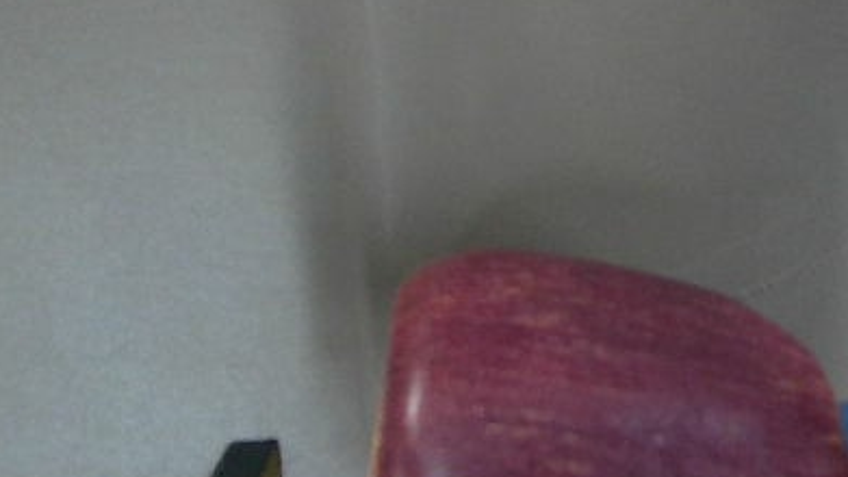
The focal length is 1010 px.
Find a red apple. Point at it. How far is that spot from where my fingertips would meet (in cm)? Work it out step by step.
Where the fingertips would meet: at (581, 456), depth ~ 16.0 cm
Red apple: at (606, 441), depth ~ 14.0 cm
Ahead = object depth - fingertip depth = 14.0 - 16.0 = -2.0 cm
Right of the fingertips ~ 0.2 cm
Down from the fingertips ~ -1.0 cm
Straight-line distance = sqrt(ahead**2 + right**2 + down**2) = sqrt((-2.0)**2 + 0.2**2 + (-1.0)**2) = 2.2 cm
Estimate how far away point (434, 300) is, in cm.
15.6
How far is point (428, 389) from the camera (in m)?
0.143
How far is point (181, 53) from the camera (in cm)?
18.3
